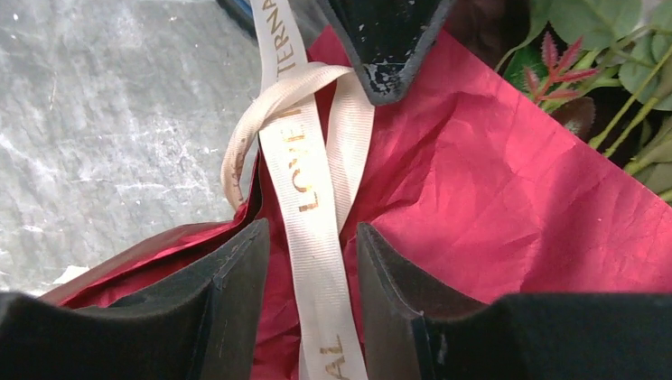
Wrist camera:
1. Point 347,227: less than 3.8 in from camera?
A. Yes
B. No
B. No
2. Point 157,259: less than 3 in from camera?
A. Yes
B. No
B. No
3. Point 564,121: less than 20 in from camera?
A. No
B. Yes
B. Yes
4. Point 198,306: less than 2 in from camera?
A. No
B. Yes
A. No
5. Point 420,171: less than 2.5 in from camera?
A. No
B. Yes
A. No
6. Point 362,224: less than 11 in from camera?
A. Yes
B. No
A. Yes
